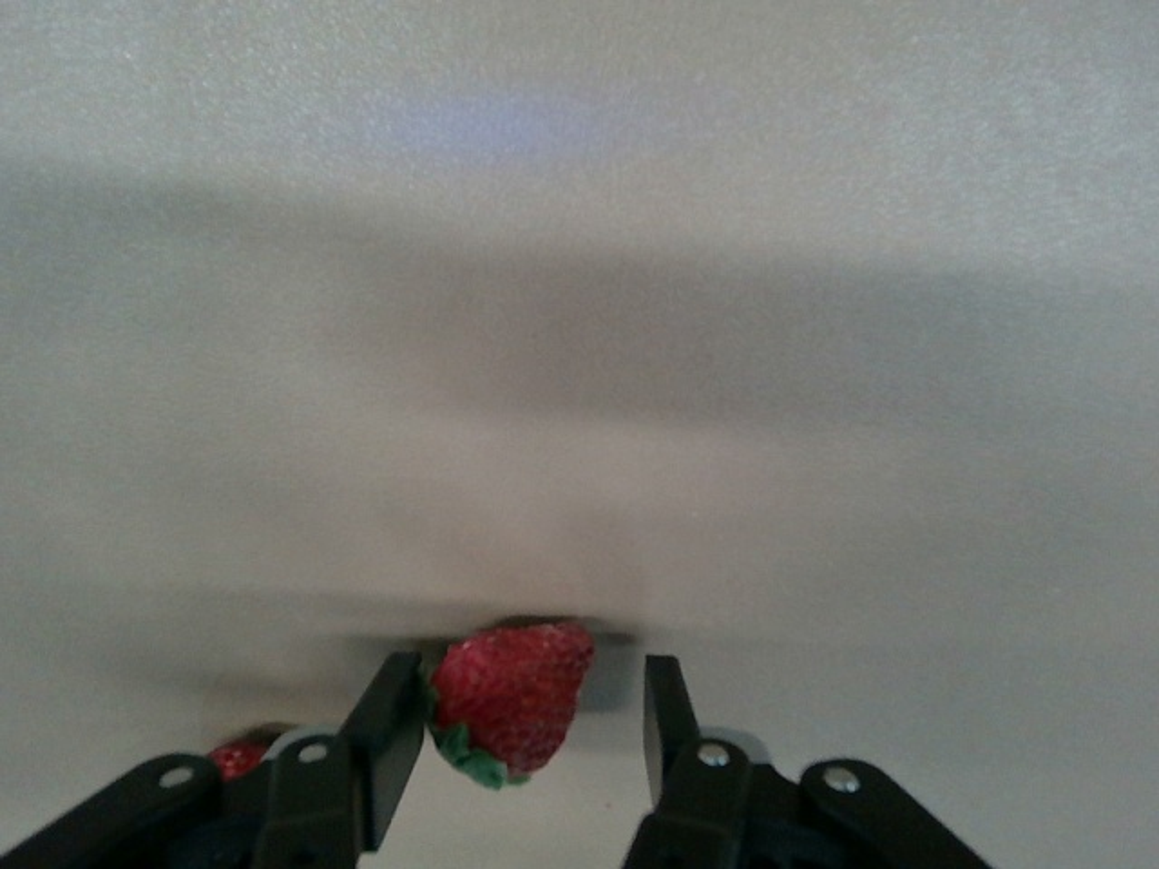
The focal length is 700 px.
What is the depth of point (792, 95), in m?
0.122
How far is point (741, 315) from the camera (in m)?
0.135
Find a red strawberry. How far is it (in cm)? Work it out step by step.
Position in the image: (504, 687)
Edges: (507, 629), (521, 780)
Size in the image = √((521 − 507)² + (780 − 629)²) = 152 px
Real size ≈ 3.0 cm
Depth = focal length × real size / size in the image = 700 × 3.0 / 152 = 13.8 cm
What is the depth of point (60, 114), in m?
0.117
